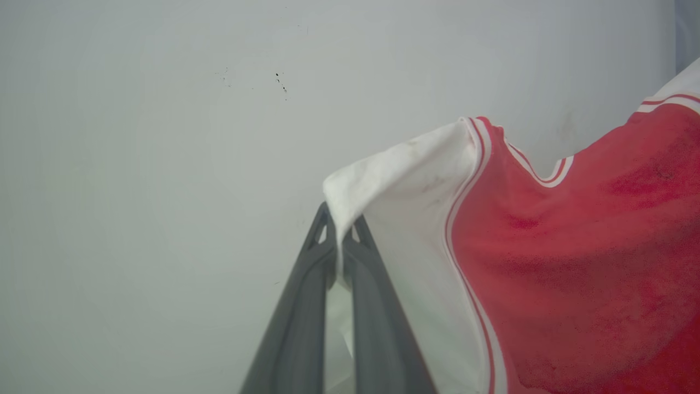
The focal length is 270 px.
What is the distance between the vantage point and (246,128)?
420mm

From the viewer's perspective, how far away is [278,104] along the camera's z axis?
42.5 centimetres

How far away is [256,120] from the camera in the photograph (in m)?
0.420
